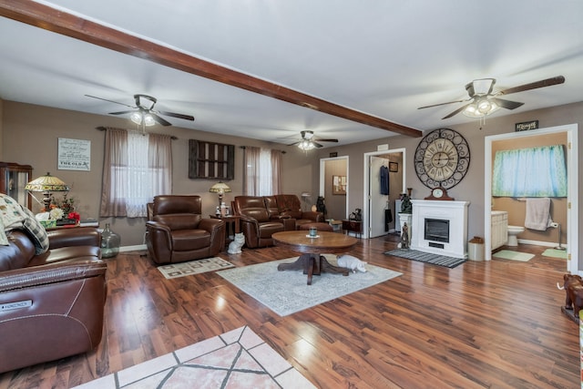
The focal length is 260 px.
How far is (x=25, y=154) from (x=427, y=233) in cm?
696

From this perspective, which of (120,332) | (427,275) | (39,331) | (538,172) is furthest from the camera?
(538,172)

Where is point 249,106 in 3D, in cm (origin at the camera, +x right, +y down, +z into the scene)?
(-64, -134, 388)

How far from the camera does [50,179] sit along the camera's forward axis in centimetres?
334

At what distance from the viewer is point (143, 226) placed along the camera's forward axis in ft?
16.0

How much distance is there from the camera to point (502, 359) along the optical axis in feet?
5.76

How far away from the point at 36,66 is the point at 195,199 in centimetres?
270

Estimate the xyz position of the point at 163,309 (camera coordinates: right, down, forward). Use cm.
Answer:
(-122, 109, 243)

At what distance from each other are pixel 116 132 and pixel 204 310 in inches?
150

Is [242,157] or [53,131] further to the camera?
[242,157]

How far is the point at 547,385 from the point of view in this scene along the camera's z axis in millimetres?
1514

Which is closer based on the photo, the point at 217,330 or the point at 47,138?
the point at 217,330

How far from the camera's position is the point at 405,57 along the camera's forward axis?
244 centimetres

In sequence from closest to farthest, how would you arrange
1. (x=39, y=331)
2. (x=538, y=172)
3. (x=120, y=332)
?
(x=39, y=331) → (x=120, y=332) → (x=538, y=172)

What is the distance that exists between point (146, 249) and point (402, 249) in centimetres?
500

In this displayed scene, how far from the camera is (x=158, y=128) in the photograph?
500 cm

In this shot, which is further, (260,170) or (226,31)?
(260,170)

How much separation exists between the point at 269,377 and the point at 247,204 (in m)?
4.11

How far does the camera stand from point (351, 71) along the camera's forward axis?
273 centimetres

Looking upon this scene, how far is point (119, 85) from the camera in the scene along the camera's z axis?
314cm

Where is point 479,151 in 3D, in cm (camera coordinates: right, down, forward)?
(332, -76, 451)

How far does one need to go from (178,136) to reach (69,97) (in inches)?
71.8

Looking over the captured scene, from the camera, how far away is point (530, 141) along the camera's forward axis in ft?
18.0
